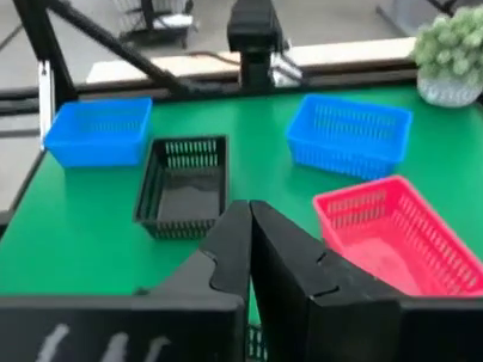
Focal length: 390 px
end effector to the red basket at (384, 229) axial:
29.5 cm
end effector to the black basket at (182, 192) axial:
38.0 cm
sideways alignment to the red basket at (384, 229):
right by 19.1 cm
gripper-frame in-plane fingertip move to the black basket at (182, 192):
left by 5.0 cm / down by 18.5 cm
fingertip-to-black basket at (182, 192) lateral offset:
left by 5.0 cm
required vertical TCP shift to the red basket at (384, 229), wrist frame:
down by 19.0 cm
